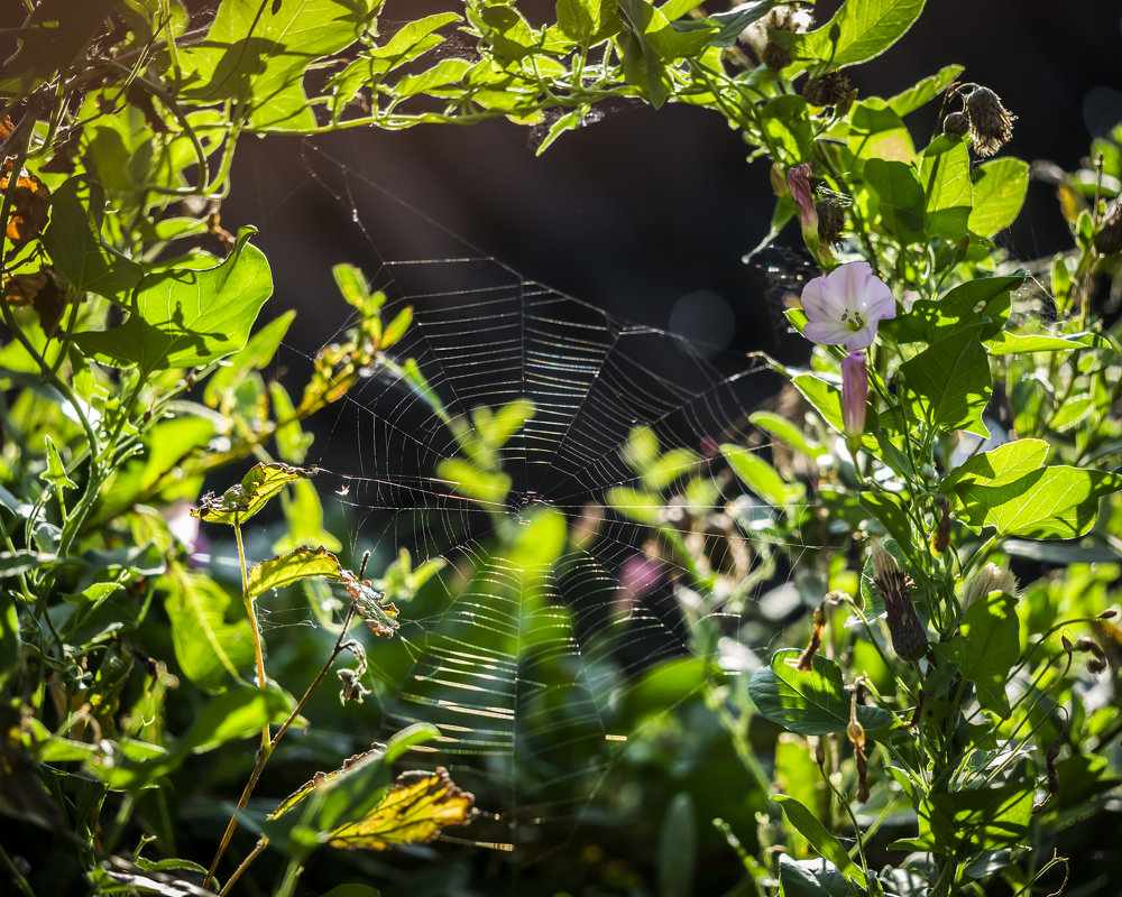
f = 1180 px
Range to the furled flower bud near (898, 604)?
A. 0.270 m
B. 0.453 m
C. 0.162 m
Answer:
B
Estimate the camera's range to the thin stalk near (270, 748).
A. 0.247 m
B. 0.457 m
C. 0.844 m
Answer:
B
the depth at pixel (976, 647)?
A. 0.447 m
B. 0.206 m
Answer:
A
